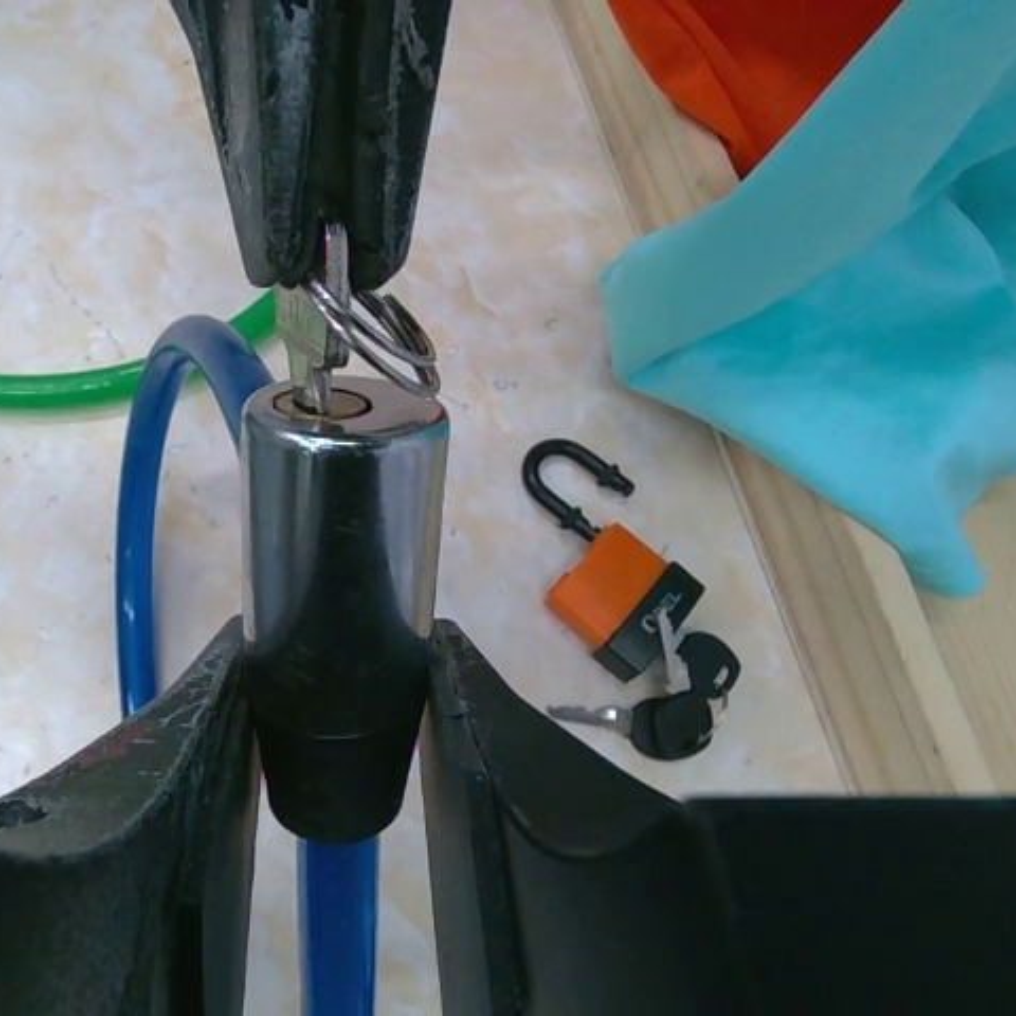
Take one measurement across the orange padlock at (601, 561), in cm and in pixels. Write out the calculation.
Actual size ≈ 9.0 cm
Edges: (528, 453), (661, 649)
Size in the image = √((661 - 528)² + (649 - 453)²) = 237 px
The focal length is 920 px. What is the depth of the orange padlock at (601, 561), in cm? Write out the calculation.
Depth = focal length × actual size / size in the image = 920 × 9.0 / 237 = 34.9 cm
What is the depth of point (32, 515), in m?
0.319
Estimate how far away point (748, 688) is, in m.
0.347
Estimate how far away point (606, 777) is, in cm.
8.4
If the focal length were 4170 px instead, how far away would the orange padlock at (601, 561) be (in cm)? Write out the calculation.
Depth = focal length × actual size / size in the image = 4170 × 9.0 / 237 = 158.4 cm
